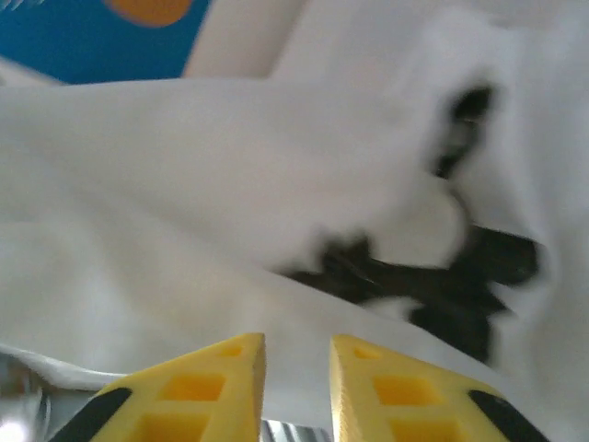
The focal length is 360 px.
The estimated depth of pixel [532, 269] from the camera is 17.3 cm.
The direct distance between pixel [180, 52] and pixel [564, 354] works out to 65.6 cm.
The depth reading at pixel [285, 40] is 63.3 cm.
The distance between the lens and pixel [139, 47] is 59.6 cm.
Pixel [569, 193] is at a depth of 20.4 cm.
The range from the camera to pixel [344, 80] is 43.6 cm.
